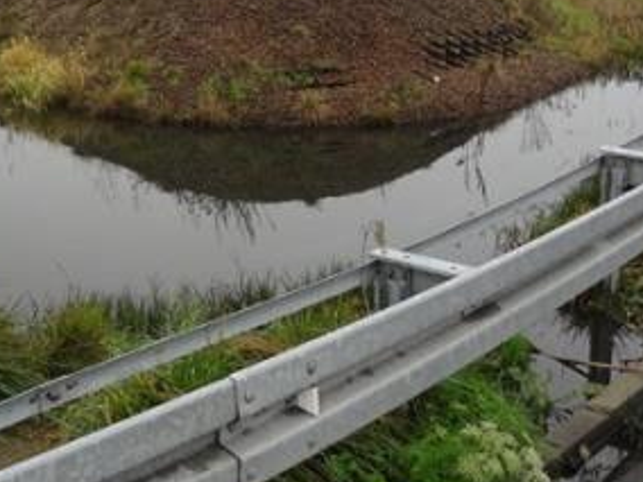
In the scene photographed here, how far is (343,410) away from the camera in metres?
3.46

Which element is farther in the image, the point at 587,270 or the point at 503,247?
the point at 503,247

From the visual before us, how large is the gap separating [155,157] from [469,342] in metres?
9.72

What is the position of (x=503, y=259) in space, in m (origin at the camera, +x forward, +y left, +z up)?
(4.23, -0.69, -0.07)

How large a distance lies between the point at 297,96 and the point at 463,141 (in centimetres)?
265

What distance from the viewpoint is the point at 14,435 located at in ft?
14.6

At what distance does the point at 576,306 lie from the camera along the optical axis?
6825 millimetres

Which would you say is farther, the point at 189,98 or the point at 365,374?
the point at 189,98

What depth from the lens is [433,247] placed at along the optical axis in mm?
5115

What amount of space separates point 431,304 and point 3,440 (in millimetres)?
1876

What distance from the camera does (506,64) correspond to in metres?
18.0

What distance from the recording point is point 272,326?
5465 mm

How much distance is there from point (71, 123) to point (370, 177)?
497 cm

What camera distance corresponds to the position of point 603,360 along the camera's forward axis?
6.18 meters

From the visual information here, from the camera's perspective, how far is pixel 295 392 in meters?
3.27

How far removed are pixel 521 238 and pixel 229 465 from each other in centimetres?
559

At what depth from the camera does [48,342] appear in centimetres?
589

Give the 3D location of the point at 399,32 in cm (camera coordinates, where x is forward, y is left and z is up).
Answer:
(1741, -125, 334)

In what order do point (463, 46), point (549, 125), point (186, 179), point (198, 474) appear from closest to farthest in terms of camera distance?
point (198, 474), point (186, 179), point (549, 125), point (463, 46)

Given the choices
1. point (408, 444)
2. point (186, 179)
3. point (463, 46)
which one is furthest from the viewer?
point (463, 46)

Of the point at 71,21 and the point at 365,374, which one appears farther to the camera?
the point at 71,21

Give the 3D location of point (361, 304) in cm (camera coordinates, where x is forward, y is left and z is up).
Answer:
(598, -21, -34)

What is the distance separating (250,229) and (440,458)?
6.13 meters
